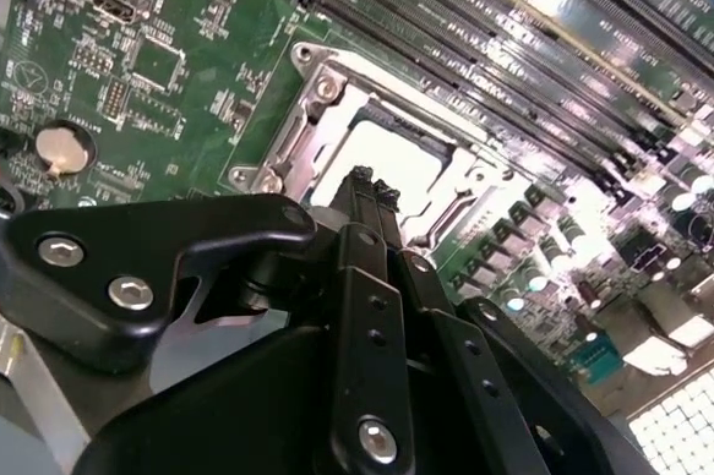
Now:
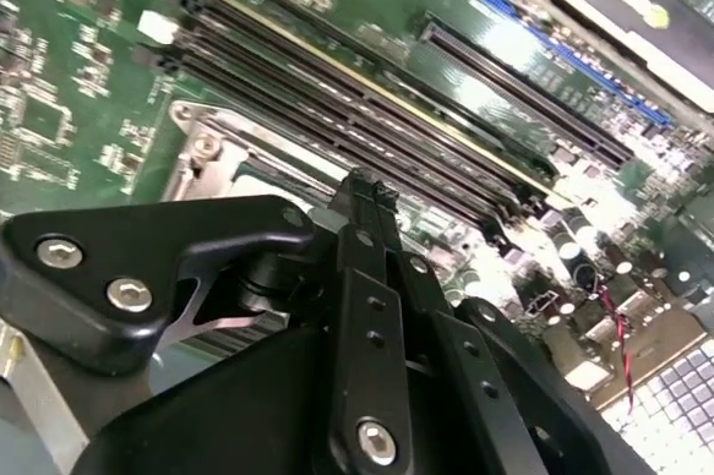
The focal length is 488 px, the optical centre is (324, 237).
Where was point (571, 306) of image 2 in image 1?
[677, 261]
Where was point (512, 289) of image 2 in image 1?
[611, 246]
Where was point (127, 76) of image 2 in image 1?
[250, 16]
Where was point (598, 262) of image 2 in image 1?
[707, 215]
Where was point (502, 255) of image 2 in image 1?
[620, 204]
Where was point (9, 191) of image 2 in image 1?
[111, 142]
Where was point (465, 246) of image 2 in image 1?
[572, 200]
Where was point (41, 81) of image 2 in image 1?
[160, 22]
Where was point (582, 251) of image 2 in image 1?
[694, 203]
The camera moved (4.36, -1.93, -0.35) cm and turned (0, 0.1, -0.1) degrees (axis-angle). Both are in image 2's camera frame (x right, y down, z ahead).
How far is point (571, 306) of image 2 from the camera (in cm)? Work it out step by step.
Same point in image 1: (677, 261)
Lens distortion: small
With the camera's turn undone = (677, 261) rotated by (0, -0.1, 0.1) degrees = (676, 262)
Parallax in x = 676 - 571 = 105 px
Pixels from centre = 676 - 324 = 352 px
Depth = (focal length * move right - pixels from centre * move ahead) / parallax = (488 * 4.36 - 352 * (-0.35)) / 105 = (2127.68 - (-123.2)) / 105 = 2250.88 / 105 = 21.4 cm
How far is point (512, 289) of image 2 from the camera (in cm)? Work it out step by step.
Same point in image 1: (611, 246)
Lens distortion: small
With the camera's turn undone = (611, 246) rotated by (0, -0.1, 0.1) degrees = (610, 246)
Parallax in x = 610 - 512 = 98 px
Pixels from centre = 610 - 324 = 286 px
Depth = (focal length * move right - pixels from centre * move ahead) / parallax = (488 * 4.36 - 286 * (-0.35)) / 98 = (2127.68 - (-100.1)) / 98 = 2227.78 / 98 = 22.7 cm
